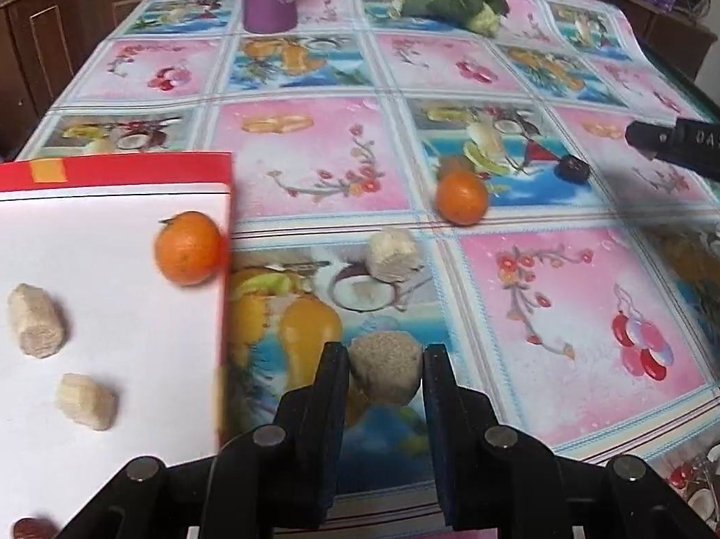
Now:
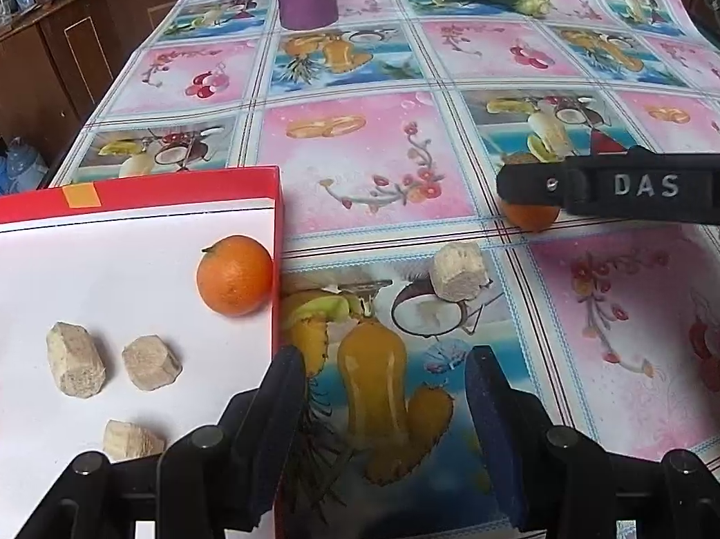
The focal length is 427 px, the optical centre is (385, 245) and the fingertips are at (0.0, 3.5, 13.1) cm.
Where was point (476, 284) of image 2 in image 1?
[408, 266]
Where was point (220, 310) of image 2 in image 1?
[173, 279]
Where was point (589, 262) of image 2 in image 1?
[515, 255]
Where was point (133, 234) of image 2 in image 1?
[93, 210]
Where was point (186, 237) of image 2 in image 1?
[144, 212]
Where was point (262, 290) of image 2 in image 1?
[212, 263]
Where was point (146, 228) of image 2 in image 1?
[106, 204]
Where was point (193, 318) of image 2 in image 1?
[147, 286]
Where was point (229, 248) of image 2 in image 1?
[185, 222]
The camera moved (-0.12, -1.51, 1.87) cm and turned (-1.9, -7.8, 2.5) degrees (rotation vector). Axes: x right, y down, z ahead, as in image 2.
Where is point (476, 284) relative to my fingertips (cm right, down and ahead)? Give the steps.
Match in image 1: (408, 266)
Lens distortion: small
With the camera's turn undone = (408, 266) rotated by (1.9, 7.8, -2.5) degrees = (468, 250)
Disparity in y = 250 - 284 = -34 px
Pixels from centre = 250 - 245 = 5 px
Depth = (focal length * move down - pixels from centre * move ahead) / disparity = (427 * (-1.51) - 5 * 1.87) / (-34) = (-644.77 - 9.35) / (-34) = -654.12 / (-34) = 19.2 cm
Right of the camera = (x - centre x) * depth / focal length = (476 - 385) * 19.2 / 427 = 4.1 cm
Down from the camera = (y - centre y) * depth / focal length = (284 - 245) * 19.2 / 427 = 1.8 cm
Offset = (right, down, depth) - fingertips = (4.1, 1.8, 19.2) - (0.0, 3.5, 13.1) = (4.1, -1.7, 6.1) cm
Between the fingers? no
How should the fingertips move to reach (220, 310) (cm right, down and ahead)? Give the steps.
Match in image 1: (173, 279)
Lens distortion: noticeable, but triangulation still works here
With the camera's turn undone = (173, 279) rotated by (1.9, 7.8, -2.5) degrees = (243, 271)
Disparity in y = 271 - 310 = -39 px
Pixels from centre = 271 - 245 = 26 px
Depth = (focal length * move down - pixels from centre * move ahead) / disparity = (427 * (-1.51) - 26 * 1.87) / (-39) = (-644.77 - 48.62) / (-39) = -693.39 / (-39) = 17.8 cm
Right of the camera: about -7.3 cm
Down from the camera: about 2.9 cm
Offset = (right, down, depth) - fingertips = (-7.3, 2.9, 17.8) - (0.0, 3.5, 13.1) = (-7.3, -0.6, 4.7) cm
Between the fingers? no
